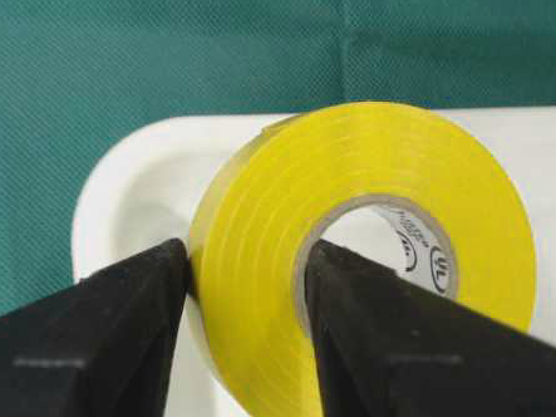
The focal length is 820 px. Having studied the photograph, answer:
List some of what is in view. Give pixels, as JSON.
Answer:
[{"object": "yellow tape roll", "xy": [375, 256]}]

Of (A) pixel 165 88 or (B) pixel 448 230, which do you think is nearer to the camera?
(B) pixel 448 230

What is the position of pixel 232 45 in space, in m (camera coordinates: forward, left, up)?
(0.253, 0.014, 0.050)

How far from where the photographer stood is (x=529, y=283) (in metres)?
0.163

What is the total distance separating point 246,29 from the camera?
10.04 inches

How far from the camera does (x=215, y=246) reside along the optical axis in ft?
0.466

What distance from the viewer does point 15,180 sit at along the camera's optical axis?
225 mm

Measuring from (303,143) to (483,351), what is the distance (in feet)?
0.217

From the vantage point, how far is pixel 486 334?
3.77 inches

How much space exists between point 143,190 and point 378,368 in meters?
0.121

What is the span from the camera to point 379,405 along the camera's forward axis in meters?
0.095

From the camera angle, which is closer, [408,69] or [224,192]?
[224,192]

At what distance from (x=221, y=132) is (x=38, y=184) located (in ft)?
0.197

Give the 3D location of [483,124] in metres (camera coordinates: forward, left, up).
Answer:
(0.222, -0.055, 0.022)

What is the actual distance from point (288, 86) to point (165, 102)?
4.0cm

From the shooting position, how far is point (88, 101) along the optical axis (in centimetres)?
23.5

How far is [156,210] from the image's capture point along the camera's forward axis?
8.66 inches

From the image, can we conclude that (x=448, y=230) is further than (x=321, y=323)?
Yes
